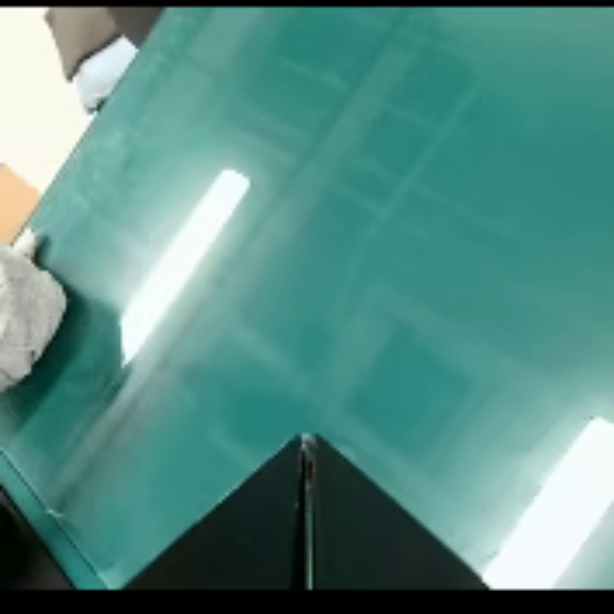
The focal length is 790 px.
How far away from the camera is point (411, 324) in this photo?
0.553 meters

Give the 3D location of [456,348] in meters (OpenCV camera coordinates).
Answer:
(0.098, 0.028, 0.527)

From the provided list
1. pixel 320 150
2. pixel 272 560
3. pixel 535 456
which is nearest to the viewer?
pixel 272 560

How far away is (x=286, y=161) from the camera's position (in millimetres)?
678

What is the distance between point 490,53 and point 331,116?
135 millimetres

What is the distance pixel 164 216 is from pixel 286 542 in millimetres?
641

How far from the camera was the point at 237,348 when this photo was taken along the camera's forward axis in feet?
2.071

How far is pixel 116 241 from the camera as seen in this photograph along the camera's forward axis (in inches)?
30.05

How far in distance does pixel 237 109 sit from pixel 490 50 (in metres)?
0.239

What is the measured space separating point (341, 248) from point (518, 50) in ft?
0.618

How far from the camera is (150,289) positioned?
711mm

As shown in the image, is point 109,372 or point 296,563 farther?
point 109,372

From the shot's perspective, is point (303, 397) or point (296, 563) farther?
point (303, 397)

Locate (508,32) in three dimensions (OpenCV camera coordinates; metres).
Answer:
(0.147, -0.200, 0.602)

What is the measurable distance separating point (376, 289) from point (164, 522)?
243 mm

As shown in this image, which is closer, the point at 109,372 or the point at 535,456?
the point at 535,456

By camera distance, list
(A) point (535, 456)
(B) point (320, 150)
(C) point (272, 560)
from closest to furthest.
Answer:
1. (C) point (272, 560)
2. (A) point (535, 456)
3. (B) point (320, 150)

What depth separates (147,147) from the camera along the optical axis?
78.9 cm

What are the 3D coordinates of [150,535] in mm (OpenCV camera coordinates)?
(-122, 179, 609)

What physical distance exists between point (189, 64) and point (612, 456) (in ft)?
1.831

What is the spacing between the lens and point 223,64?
2.531 ft

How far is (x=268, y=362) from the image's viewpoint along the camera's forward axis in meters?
0.609

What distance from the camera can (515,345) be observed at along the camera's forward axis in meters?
0.506
